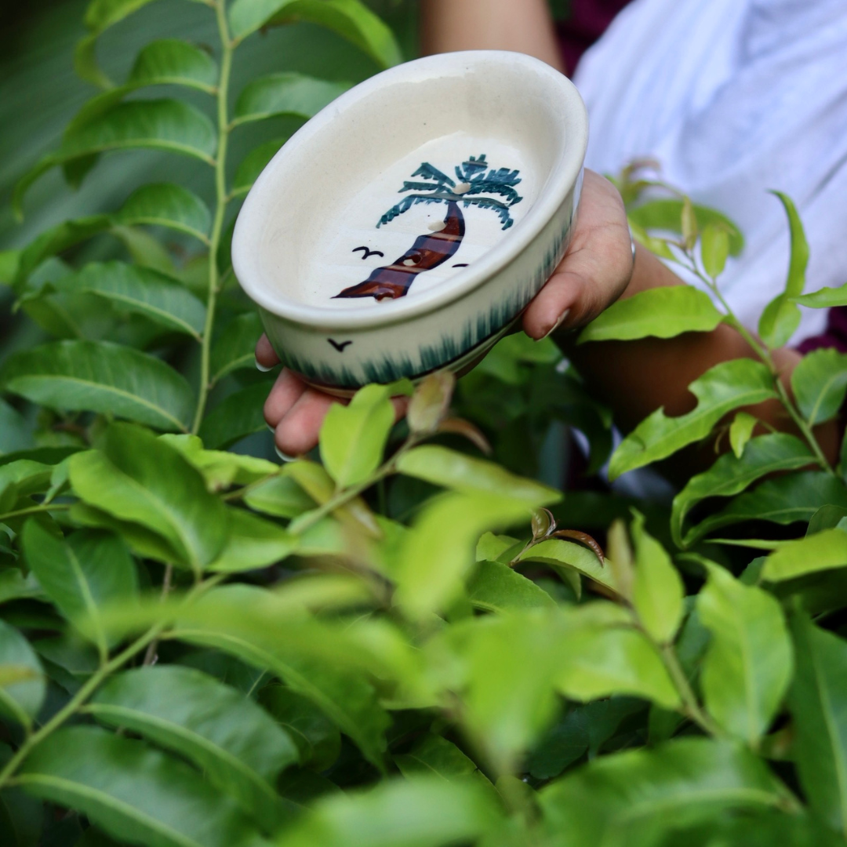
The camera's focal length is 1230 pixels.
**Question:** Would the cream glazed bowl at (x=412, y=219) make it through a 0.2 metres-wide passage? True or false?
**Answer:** True.

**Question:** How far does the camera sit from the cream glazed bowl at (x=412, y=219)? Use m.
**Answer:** 0.450

